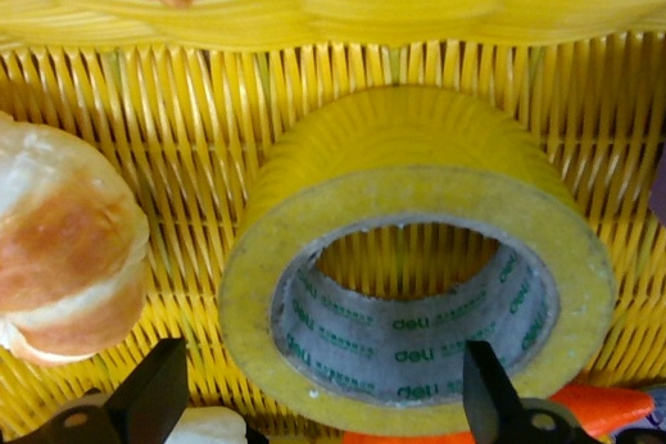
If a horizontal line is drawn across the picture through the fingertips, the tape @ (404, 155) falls above it.
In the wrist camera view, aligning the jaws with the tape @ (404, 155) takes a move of 0.02 meters to the right and 0.07 meters up.
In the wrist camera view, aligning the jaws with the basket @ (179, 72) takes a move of 0.04 meters to the left and 0.10 meters up.
